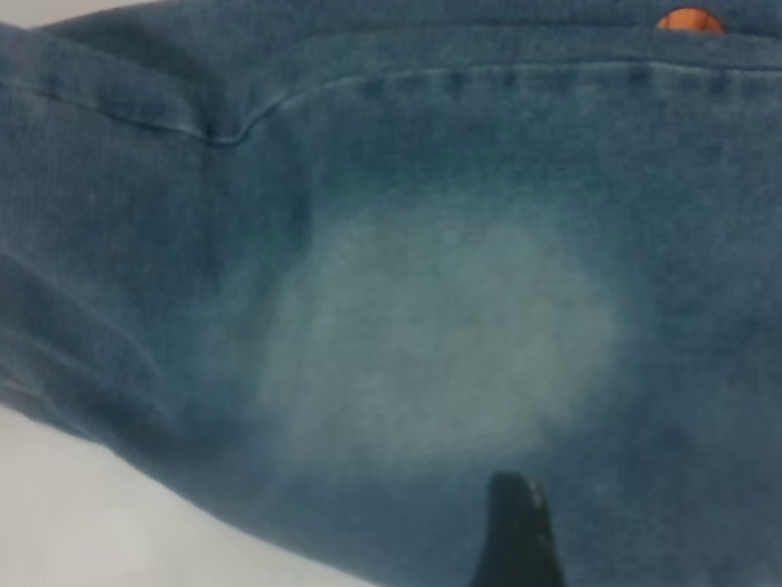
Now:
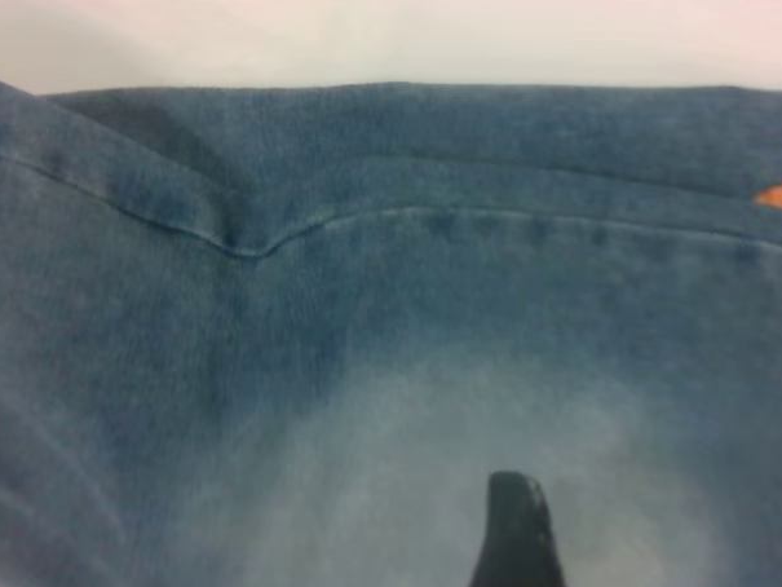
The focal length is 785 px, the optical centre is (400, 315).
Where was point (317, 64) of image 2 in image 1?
out of view
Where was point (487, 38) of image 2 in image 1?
out of view
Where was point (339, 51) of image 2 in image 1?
out of view
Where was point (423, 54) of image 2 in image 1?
out of view
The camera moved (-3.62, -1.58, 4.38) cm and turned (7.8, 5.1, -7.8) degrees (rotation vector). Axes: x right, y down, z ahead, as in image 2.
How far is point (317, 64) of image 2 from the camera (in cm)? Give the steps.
Match in image 1: out of view, so can't triangulate
Depth by eye: about 33.8 cm
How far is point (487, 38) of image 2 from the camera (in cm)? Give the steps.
Match in image 1: out of view, so can't triangulate
Depth by eye: about 32.9 cm
